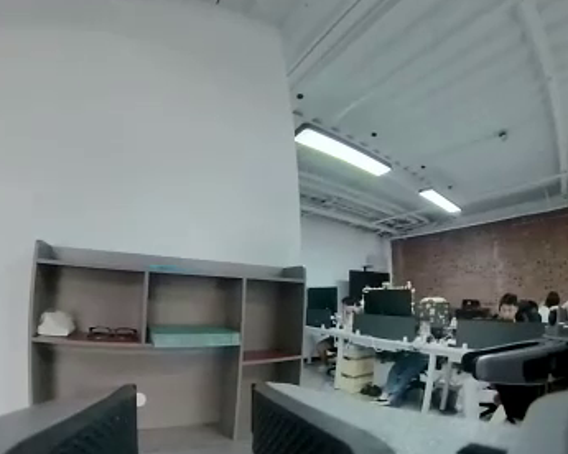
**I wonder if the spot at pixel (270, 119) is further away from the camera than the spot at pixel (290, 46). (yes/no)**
no

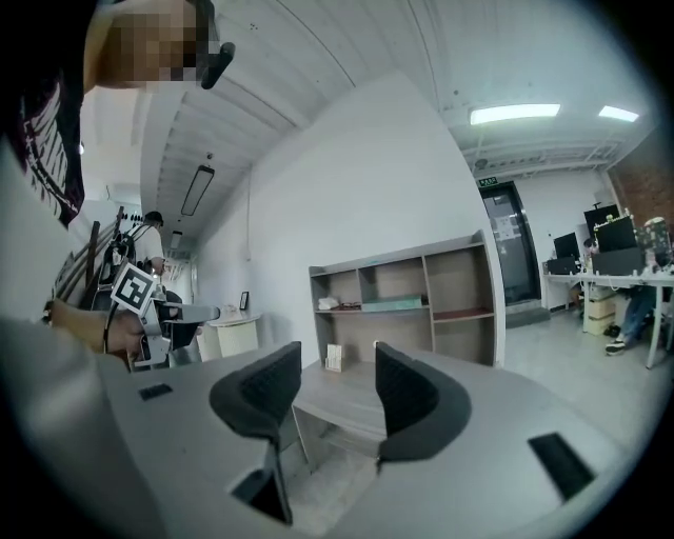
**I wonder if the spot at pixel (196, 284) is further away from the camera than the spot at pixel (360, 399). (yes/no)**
yes

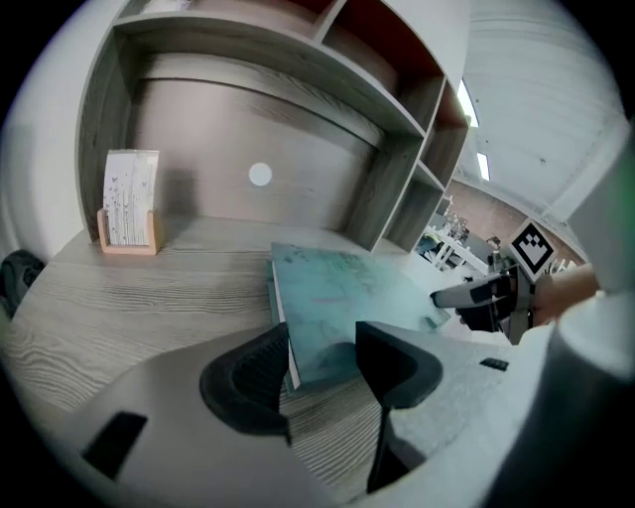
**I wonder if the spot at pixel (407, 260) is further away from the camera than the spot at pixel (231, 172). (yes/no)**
yes

